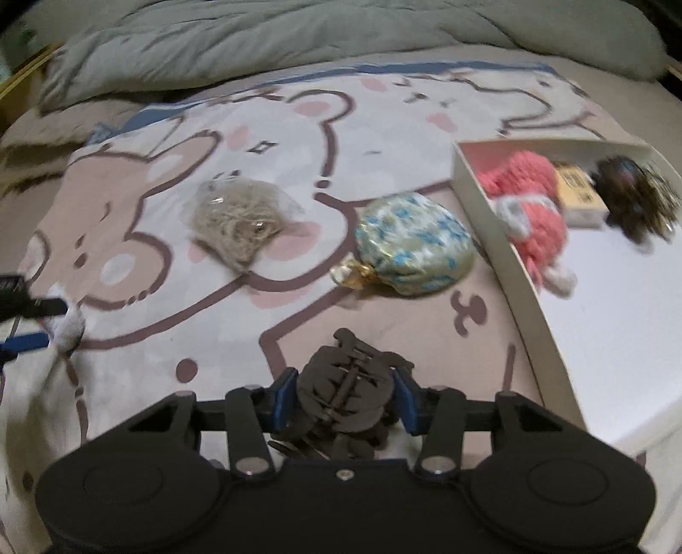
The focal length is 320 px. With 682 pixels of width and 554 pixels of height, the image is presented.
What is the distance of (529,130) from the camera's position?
314 millimetres

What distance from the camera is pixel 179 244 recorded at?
0.922ft

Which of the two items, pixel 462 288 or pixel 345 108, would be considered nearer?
pixel 462 288

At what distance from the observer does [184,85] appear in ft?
1.614

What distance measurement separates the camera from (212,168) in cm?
33.6

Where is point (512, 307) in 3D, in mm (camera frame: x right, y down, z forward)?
(117, 8, 205)

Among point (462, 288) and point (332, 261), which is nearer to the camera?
point (462, 288)

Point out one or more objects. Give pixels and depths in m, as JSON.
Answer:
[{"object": "blue-flecked foil pouch", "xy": [416, 245], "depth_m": 0.211}, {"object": "cartoon-bear bedspread", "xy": [179, 298], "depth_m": 0.248}, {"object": "white box", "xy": [503, 239], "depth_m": 0.192}]

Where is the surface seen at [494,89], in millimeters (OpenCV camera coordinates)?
(219, -311, 365)

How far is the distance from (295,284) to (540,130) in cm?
35.8

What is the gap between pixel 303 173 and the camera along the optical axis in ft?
1.004

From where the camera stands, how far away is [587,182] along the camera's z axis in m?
0.229

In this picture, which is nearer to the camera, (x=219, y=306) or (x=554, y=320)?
(x=554, y=320)

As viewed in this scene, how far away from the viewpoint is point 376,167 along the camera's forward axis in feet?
0.989

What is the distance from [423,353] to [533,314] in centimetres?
7.6

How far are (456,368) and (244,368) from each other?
5.67 inches

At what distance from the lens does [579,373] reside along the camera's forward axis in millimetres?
179

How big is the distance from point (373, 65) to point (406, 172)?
323mm
